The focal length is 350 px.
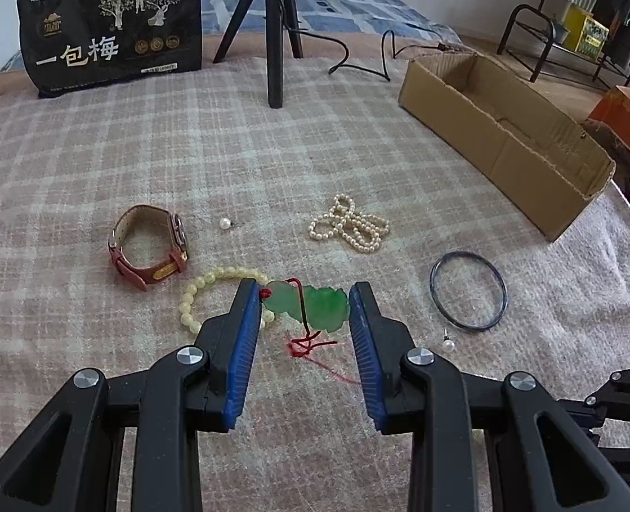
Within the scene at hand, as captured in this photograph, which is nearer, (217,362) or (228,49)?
(217,362)

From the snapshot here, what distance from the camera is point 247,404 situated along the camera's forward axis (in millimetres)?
183

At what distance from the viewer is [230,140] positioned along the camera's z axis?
302mm

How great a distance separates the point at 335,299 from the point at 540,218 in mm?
277

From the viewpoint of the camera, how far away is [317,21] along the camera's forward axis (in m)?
0.567

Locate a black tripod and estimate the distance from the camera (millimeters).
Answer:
[273, 11], 298 millimeters

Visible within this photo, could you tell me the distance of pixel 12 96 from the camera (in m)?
0.292

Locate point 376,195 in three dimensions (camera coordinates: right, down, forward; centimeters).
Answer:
(5.3, -5.1, 29.2)

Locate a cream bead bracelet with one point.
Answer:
[203,297]

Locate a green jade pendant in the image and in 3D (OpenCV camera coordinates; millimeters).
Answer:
(321, 306), at (2, 18, 124)

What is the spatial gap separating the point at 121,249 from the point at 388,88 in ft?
1.216

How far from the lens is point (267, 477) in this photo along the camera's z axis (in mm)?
162

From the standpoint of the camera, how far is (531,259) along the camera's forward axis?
0.277 m

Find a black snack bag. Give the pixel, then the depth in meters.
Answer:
[112, 27], 0.283 meters

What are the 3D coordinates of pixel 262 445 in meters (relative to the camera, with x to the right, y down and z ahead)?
(-0.028, 0.108, 0.173)

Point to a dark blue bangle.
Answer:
(468, 290)

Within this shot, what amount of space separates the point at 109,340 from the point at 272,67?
0.313 meters

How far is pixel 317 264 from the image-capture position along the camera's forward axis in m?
0.242

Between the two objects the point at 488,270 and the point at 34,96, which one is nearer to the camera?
the point at 488,270

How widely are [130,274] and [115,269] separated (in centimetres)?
2.1

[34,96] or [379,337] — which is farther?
[34,96]

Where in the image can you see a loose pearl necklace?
(349, 221)

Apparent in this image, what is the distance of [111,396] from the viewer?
2.74 inches
